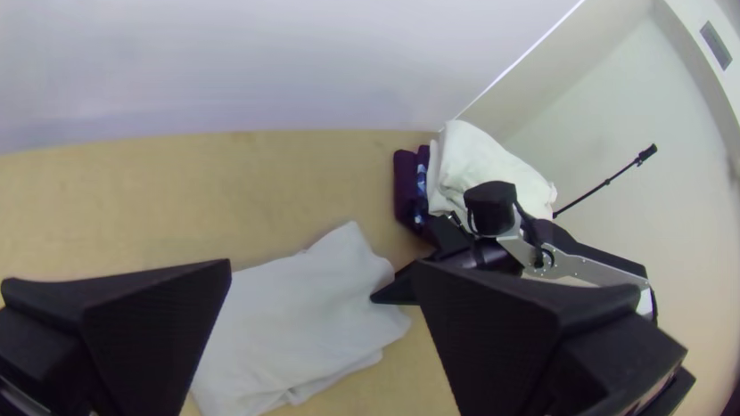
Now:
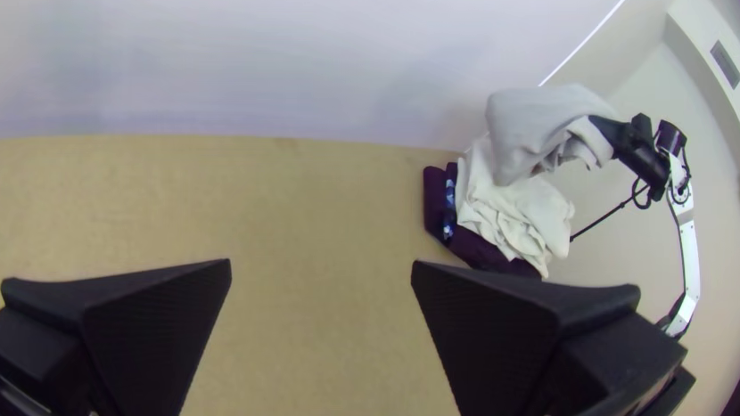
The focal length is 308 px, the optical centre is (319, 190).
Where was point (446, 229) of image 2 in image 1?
[417, 218]
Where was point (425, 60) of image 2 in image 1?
[392, 38]
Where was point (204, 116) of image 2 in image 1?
[160, 113]
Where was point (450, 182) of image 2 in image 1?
[422, 167]
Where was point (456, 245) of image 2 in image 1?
[427, 234]
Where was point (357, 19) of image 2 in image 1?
[313, 0]
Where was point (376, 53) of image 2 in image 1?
[337, 34]
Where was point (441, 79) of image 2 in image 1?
[411, 57]
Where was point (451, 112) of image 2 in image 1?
[424, 90]
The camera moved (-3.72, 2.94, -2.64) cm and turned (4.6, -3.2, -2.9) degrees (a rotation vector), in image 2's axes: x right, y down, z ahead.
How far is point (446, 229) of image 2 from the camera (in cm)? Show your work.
In image 1: (417, 218)
Lens distortion: too large to triangulate
Estimated depth ≈ 54.7 cm
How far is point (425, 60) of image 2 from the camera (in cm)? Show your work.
In image 1: (392, 38)
Lens distortion: too large to triangulate
Estimated depth ≈ 63.2 cm
